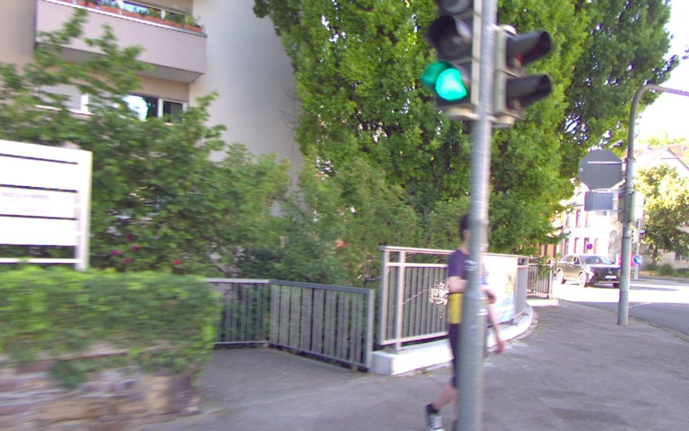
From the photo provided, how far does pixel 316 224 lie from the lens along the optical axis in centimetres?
959

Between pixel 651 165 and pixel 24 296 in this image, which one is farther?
pixel 651 165

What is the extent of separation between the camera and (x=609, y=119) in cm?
1498

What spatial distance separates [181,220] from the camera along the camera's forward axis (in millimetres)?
7188

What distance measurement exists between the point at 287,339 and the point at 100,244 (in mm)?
2637

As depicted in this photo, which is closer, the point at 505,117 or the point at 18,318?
the point at 18,318

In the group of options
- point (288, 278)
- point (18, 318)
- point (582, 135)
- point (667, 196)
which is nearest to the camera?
point (18, 318)

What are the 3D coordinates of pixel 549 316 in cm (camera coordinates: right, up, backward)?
(434, -210, -1240)

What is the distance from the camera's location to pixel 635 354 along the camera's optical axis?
323 inches

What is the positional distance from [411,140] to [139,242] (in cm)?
752

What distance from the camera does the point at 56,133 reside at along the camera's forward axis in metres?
5.78

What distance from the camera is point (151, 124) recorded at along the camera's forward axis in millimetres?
6272

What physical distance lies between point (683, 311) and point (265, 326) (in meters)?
13.4

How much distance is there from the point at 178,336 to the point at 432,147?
7.27 metres

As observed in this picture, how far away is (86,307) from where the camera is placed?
3.53 meters

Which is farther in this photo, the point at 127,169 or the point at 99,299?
the point at 127,169

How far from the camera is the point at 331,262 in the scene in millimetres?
8518

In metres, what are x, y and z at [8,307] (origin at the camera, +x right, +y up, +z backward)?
(-2.07, -0.54, -3.20)

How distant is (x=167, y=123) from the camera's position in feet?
20.9

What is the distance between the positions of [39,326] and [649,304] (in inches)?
753

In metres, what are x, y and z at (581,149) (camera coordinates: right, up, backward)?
(6.29, 1.67, -15.98)

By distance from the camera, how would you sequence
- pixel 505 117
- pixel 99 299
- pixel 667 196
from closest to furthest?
pixel 99 299, pixel 505 117, pixel 667 196

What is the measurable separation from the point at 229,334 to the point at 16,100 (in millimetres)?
3735
